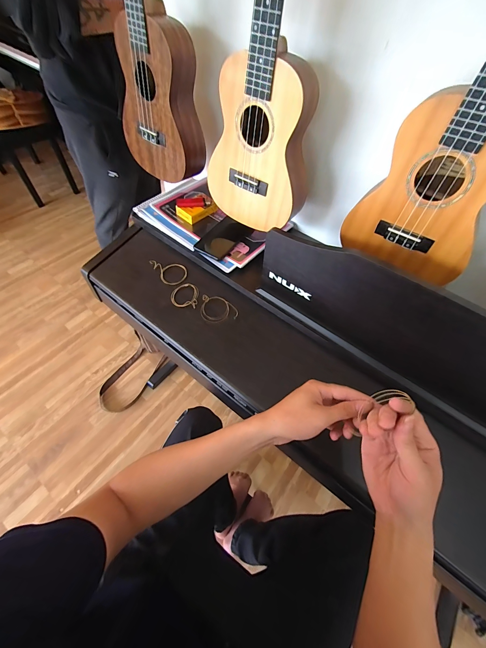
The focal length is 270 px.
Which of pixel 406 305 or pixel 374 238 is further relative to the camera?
pixel 374 238

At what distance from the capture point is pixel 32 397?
1.18 meters

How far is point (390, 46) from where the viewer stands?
0.40m

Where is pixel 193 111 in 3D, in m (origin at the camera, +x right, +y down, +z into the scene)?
(-0.105, -0.450, 0.570)

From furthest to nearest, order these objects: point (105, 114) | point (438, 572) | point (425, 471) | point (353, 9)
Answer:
point (105, 114)
point (438, 572)
point (353, 9)
point (425, 471)

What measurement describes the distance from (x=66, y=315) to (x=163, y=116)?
125.0 centimetres

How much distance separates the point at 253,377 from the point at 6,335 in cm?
147.8

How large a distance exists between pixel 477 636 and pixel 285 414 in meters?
1.18

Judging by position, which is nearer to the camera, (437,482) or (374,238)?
(437,482)

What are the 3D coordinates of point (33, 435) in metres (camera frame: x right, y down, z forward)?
(-0.854, 0.452, 1.093)

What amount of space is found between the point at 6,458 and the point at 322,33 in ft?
5.17

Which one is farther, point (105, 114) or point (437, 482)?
point (105, 114)

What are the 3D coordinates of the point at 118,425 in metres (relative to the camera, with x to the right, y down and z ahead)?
(-0.532, 0.433, 1.143)

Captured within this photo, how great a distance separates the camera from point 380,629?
0.925 ft

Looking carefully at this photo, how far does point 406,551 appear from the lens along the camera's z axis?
11.06 inches

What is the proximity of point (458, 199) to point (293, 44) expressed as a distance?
1.271 feet

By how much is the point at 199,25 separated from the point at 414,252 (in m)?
0.62

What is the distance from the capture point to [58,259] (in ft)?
5.59

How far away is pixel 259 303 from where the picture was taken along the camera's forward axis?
0.57m

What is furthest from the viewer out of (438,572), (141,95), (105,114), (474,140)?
(105,114)

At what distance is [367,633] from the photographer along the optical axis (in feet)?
0.95

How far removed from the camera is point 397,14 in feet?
1.23

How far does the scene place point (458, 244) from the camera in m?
0.41
